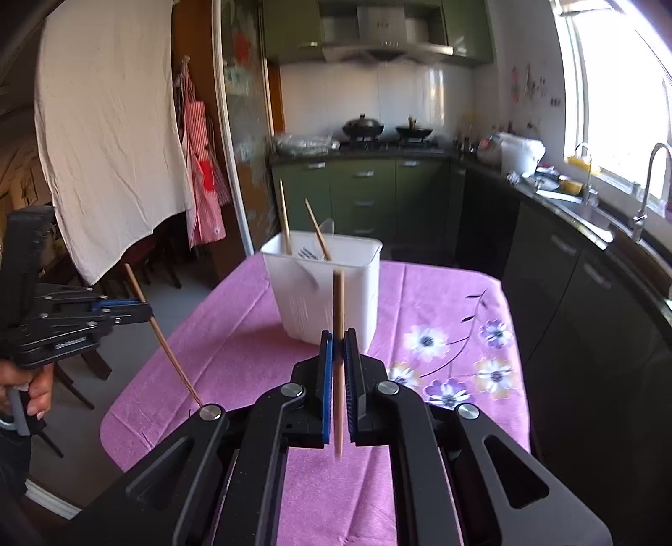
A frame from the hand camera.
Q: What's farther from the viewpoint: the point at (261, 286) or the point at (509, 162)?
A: point at (509, 162)
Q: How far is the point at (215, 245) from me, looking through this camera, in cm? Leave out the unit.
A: 144.6
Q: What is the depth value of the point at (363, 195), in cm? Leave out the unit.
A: 180.3
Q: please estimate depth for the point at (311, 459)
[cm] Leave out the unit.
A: 24.0
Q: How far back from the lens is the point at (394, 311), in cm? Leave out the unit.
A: 43.8
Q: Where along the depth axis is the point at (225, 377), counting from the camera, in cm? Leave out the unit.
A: 34.2
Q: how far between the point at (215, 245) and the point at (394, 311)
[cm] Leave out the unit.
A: 132.3
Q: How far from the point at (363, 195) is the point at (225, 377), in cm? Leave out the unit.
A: 167.7
